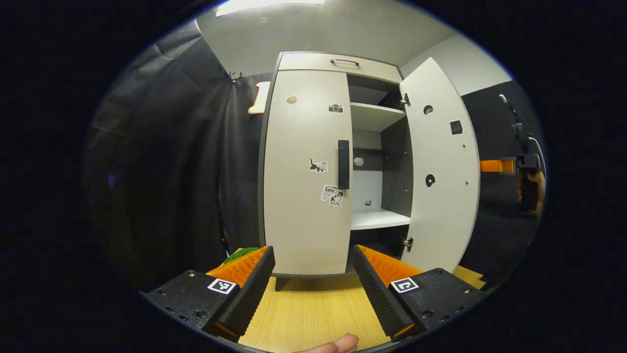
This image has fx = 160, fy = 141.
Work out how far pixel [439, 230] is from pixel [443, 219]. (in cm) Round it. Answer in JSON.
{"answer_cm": 4}
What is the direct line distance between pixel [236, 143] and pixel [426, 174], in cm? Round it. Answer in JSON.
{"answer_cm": 93}
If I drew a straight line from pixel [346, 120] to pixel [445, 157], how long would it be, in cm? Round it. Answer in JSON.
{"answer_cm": 31}
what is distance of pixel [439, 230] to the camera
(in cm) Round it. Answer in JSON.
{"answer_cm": 30}
